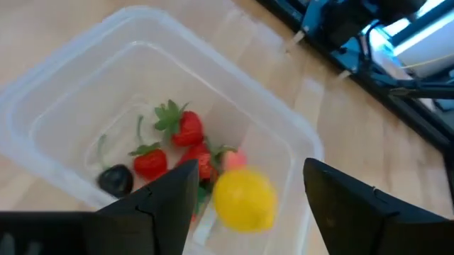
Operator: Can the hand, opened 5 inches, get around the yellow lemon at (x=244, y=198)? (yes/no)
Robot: yes
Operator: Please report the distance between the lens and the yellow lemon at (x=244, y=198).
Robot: approximately 0.165 meters
